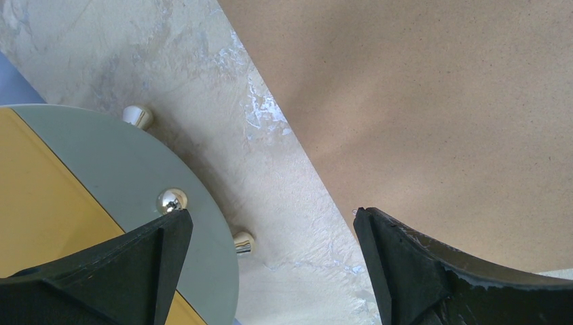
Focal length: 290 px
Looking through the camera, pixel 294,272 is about thirty centimetres away.
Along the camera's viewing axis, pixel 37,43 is twenty-nine centimetres out.
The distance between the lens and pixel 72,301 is seven centimetres.
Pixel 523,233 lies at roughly twenty centimetres from the camera.
